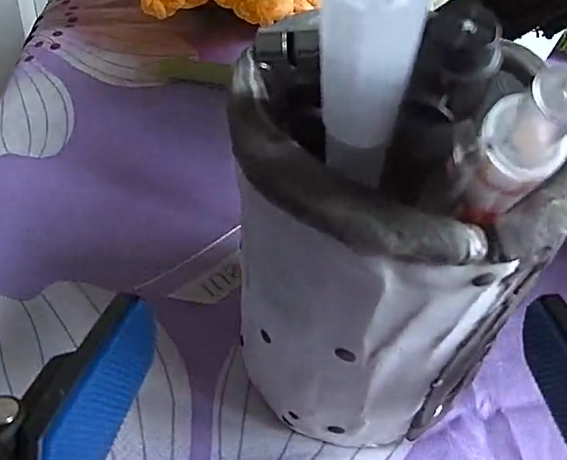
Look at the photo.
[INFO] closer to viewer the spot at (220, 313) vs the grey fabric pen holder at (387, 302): grey fabric pen holder at (387, 302)
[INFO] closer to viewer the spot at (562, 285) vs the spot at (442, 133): spot at (442, 133)
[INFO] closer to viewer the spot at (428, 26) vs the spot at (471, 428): spot at (428, 26)
